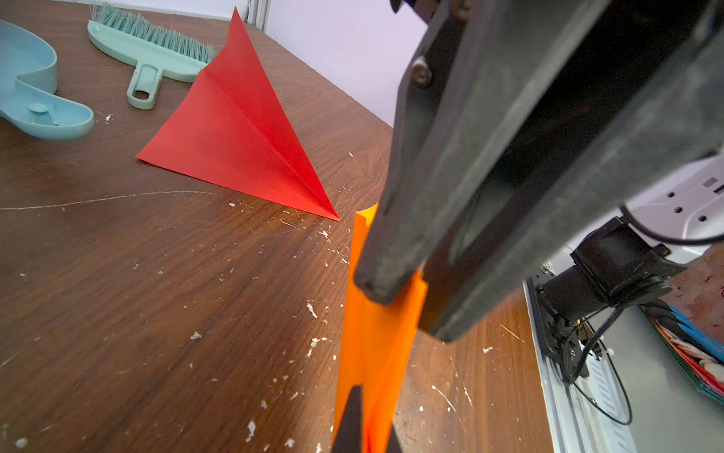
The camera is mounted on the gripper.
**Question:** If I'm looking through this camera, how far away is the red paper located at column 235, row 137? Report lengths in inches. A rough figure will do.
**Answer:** 11 inches

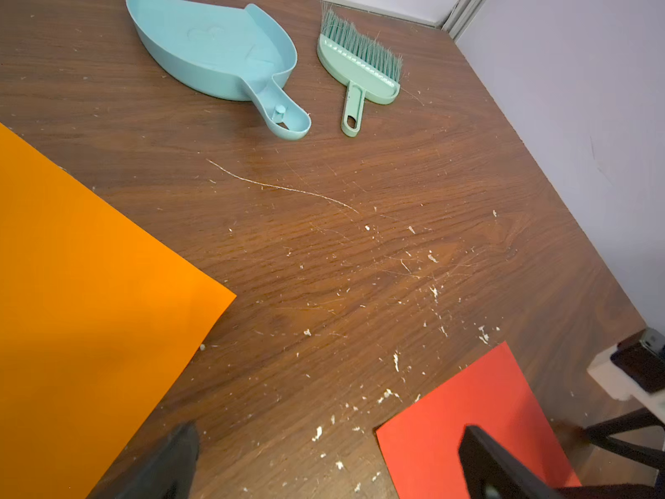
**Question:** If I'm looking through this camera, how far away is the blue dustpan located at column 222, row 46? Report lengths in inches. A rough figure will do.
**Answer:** 11 inches

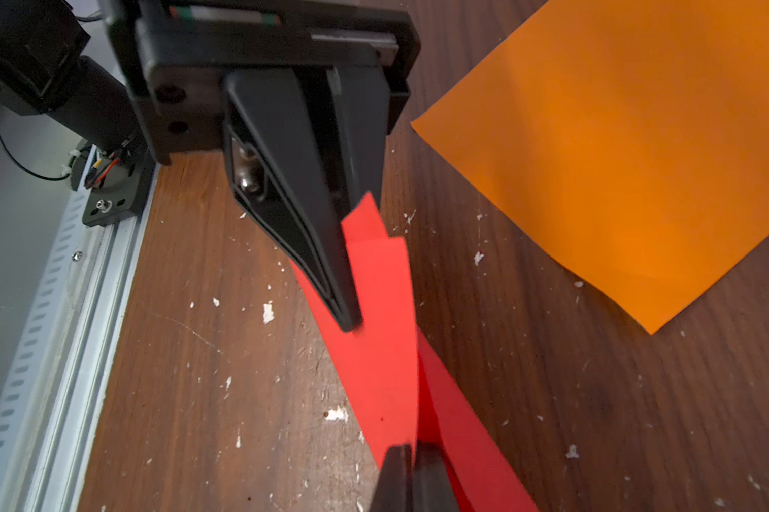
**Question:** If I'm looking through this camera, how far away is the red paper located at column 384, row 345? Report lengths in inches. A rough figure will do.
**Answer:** 4 inches

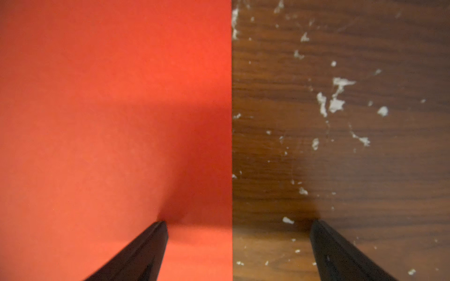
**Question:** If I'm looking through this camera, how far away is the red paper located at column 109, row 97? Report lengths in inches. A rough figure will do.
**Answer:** 3 inches

